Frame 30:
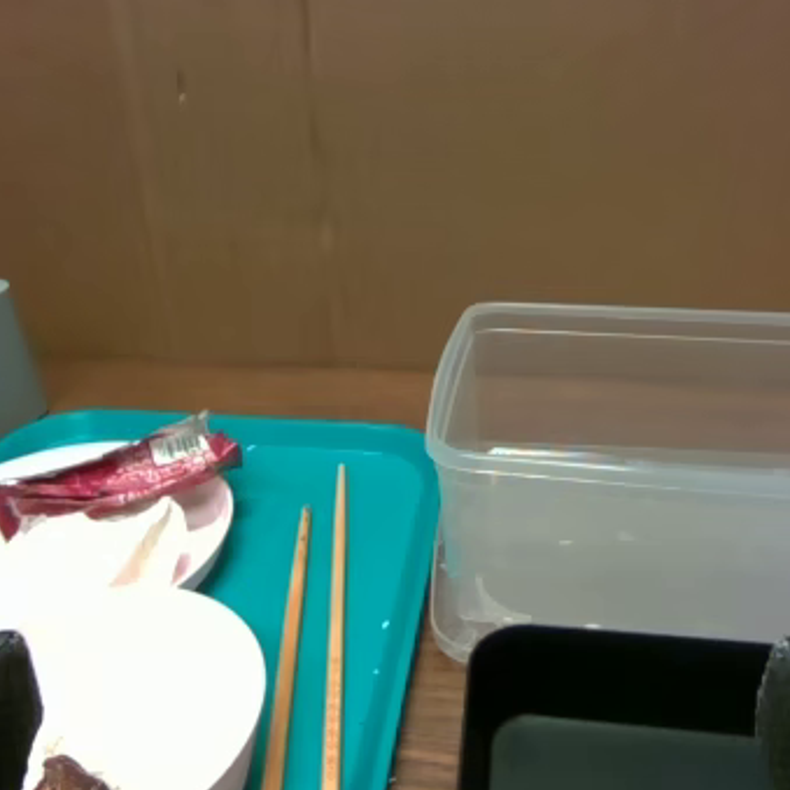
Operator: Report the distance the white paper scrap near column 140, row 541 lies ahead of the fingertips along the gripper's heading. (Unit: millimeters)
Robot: Still 247 mm.
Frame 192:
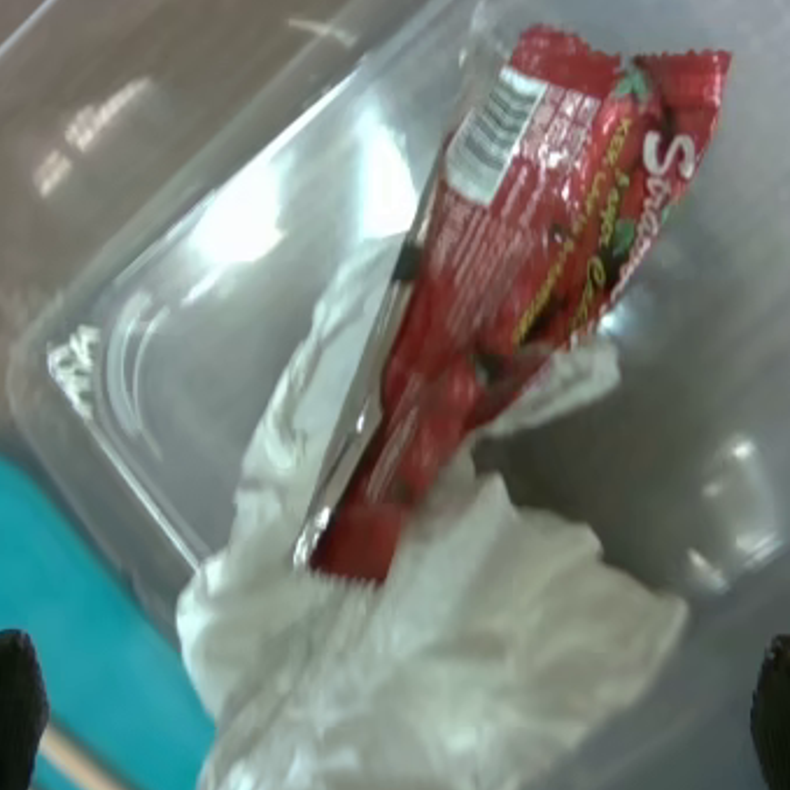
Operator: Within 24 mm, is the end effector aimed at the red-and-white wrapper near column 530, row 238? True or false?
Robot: False.
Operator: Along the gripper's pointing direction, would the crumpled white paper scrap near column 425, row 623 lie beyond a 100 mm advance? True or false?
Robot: False.
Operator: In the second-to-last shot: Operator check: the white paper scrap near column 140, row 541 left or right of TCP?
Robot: Left, I think.
